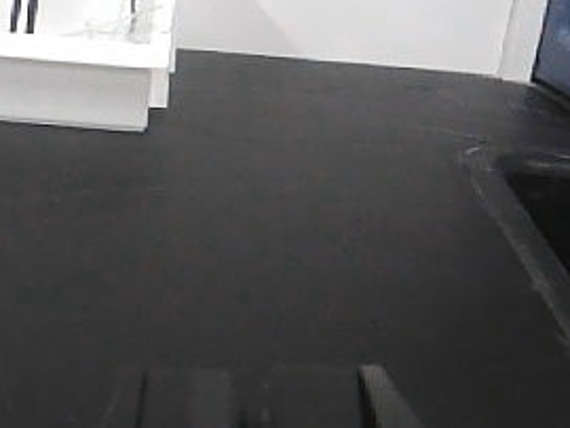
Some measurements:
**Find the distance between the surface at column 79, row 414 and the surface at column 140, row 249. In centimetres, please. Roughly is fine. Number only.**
15

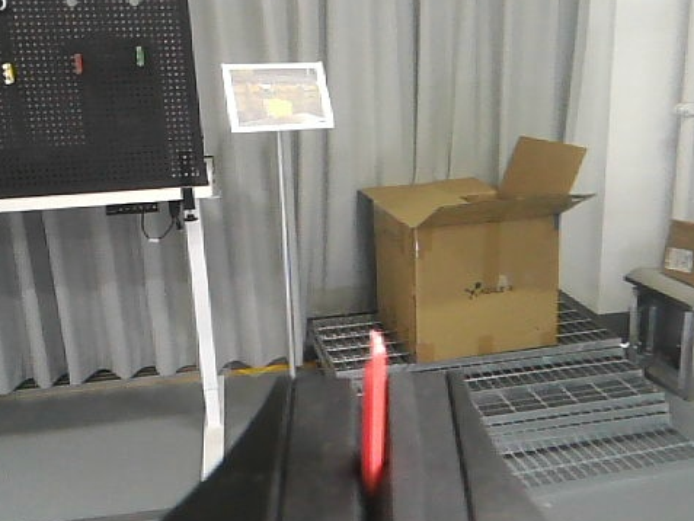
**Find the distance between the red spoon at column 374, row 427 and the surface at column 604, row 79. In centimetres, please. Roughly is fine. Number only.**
274

